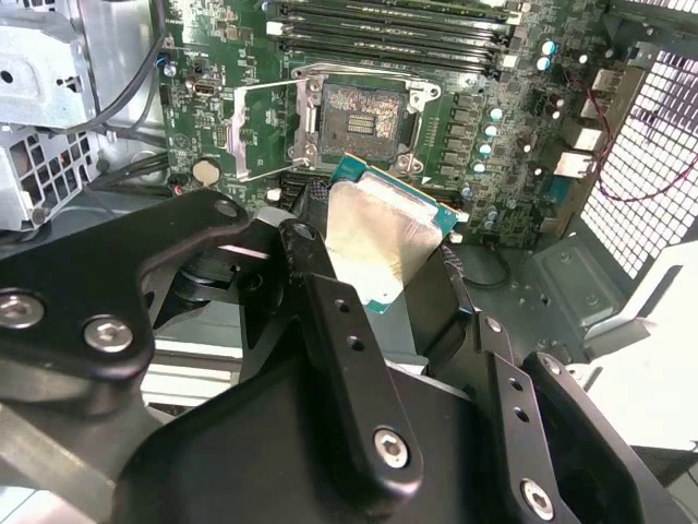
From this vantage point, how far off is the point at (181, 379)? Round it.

0.25m.

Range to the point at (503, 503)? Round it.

0.06m.

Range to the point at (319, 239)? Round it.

0.12m.

